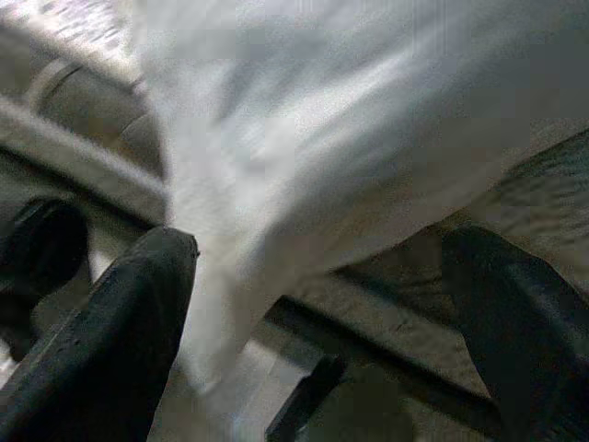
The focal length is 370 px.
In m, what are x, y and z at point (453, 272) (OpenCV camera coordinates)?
(0.041, 0.014, 0.097)

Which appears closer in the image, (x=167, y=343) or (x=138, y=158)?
(x=167, y=343)

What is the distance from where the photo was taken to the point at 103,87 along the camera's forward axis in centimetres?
23.3

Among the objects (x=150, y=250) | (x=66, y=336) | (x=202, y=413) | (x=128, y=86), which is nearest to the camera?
(x=66, y=336)

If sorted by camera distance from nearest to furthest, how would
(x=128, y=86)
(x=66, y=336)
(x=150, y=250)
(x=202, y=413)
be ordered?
(x=66, y=336) → (x=150, y=250) → (x=128, y=86) → (x=202, y=413)

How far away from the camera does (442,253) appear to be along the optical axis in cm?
10.1

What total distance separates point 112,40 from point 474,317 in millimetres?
251

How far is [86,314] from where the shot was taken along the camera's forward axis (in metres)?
0.060

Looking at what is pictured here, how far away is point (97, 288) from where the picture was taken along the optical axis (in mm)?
66

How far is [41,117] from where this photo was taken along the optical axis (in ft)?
0.936

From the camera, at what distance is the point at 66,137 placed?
28.8cm

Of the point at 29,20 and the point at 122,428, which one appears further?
the point at 29,20

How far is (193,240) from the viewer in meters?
0.099

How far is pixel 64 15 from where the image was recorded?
251 millimetres

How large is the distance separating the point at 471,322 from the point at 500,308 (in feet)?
0.049

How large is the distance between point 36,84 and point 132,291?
10.66 inches

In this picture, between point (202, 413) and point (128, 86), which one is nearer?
point (128, 86)

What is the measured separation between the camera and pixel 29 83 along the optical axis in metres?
0.266

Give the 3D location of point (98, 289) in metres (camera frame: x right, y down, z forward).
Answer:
(-0.034, 0.013, 0.066)

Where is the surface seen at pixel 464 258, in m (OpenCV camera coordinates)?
(0.041, 0.010, 0.091)

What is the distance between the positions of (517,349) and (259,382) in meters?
0.527
